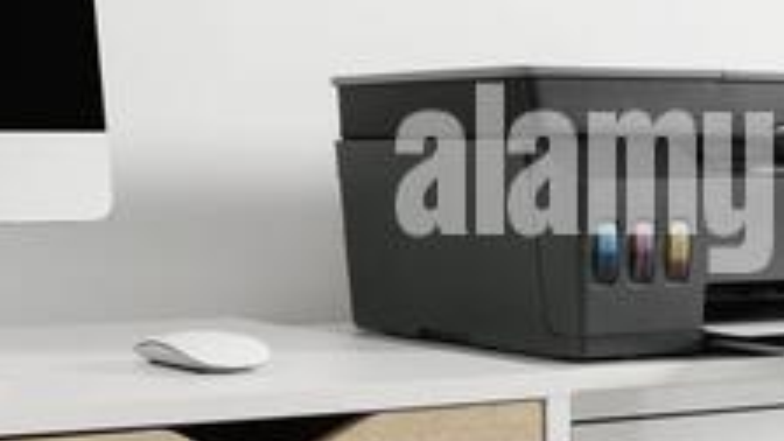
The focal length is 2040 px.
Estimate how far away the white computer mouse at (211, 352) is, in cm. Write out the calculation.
Edge pixels: (136, 351), (271, 351)
Actual span ≈ 9.4 cm
Span in pixels = 271 - 136 = 135 px
Distance = focal length · actual span / span in pixels = 2040 · 9.4 / 135 = 142.0 cm
